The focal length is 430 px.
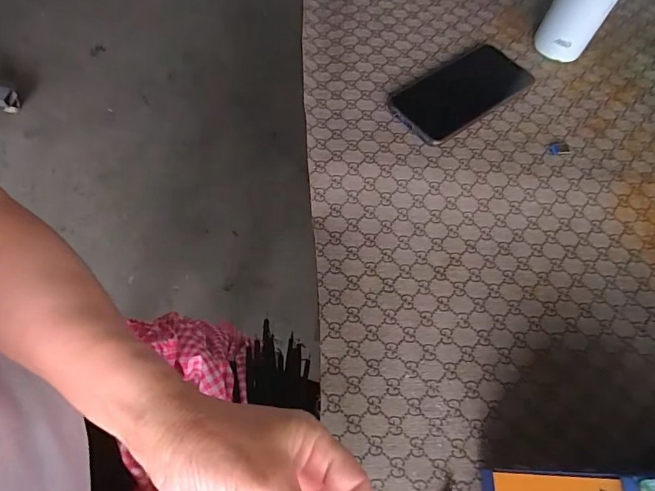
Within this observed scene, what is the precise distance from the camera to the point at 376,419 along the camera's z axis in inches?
12.72

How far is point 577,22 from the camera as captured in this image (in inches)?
17.49

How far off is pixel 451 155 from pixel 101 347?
333 millimetres

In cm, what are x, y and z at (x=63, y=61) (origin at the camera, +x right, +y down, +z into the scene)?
(-78.9, -54.8, 127.6)

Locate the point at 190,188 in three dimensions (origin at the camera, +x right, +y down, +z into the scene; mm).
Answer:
(-388, -163, 1212)

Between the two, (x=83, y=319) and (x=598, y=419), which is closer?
(x=83, y=319)

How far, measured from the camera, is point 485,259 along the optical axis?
38.3 cm

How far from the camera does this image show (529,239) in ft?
1.29

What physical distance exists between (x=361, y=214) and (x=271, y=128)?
96.0 centimetres

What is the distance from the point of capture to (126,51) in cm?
138.6

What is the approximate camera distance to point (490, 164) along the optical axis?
0.41 m

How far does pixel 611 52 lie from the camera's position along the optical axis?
1.616 ft

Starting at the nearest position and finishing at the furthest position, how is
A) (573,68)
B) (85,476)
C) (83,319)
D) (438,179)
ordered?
(83,319) → (85,476) → (438,179) → (573,68)

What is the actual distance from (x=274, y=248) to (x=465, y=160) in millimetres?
793

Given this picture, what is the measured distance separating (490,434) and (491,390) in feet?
0.11

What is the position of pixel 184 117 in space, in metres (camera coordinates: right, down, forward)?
(-0.430, -0.384, 1.285)

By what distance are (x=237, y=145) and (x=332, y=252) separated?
3.283ft

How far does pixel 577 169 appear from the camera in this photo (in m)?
0.42

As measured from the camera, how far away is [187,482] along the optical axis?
7.69 inches

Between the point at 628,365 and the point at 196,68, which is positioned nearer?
the point at 628,365

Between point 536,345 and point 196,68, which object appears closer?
point 536,345

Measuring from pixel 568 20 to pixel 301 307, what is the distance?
30.21 inches

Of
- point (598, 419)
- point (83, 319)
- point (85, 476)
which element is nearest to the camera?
point (83, 319)
